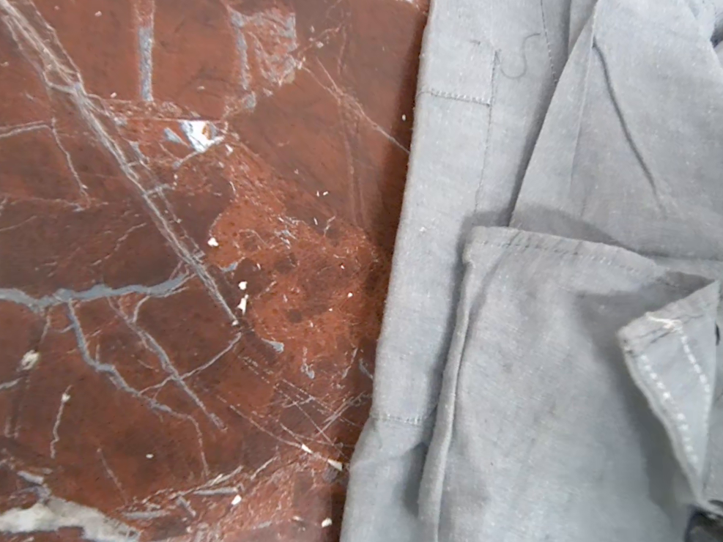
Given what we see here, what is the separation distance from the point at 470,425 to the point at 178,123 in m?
0.13

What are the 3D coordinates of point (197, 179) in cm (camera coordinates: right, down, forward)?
(-5.2, -2.7, 15.8)

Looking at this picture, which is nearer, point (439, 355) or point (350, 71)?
point (439, 355)

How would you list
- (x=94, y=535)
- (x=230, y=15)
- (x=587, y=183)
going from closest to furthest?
1. (x=94, y=535)
2. (x=230, y=15)
3. (x=587, y=183)

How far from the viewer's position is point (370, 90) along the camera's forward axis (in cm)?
19.2

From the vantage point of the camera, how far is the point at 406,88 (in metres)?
0.20

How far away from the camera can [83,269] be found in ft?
0.46

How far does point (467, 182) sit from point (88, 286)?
0.434 feet

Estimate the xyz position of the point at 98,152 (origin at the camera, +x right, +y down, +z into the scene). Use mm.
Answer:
(-78, -32, 147)

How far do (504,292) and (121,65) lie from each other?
0.14m

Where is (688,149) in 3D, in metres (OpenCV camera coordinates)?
(0.139, -0.047, 0.215)

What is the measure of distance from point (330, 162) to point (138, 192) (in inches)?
2.57

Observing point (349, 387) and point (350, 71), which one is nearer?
point (349, 387)

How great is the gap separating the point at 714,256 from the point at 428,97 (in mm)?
134

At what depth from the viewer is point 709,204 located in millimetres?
211

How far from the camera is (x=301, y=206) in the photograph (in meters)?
0.17

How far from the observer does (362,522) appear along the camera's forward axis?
149 mm

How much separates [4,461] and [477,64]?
20.3cm

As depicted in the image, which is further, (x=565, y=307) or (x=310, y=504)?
(x=565, y=307)

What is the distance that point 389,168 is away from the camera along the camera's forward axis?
7.46 inches

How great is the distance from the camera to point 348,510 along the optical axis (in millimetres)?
150

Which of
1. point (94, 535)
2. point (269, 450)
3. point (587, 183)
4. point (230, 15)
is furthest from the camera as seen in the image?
point (587, 183)

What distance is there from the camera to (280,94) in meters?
0.17
